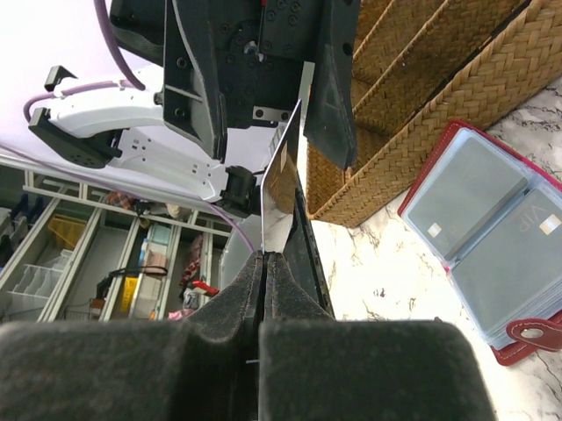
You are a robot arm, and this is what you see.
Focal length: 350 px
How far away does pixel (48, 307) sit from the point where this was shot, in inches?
82.4 inches
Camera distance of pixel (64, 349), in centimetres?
3.2 centimetres
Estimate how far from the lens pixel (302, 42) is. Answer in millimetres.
231 millimetres
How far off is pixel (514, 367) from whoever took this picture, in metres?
0.219 metres
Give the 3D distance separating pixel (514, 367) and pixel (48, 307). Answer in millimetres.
2507 millimetres
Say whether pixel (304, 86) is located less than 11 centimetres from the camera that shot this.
nope
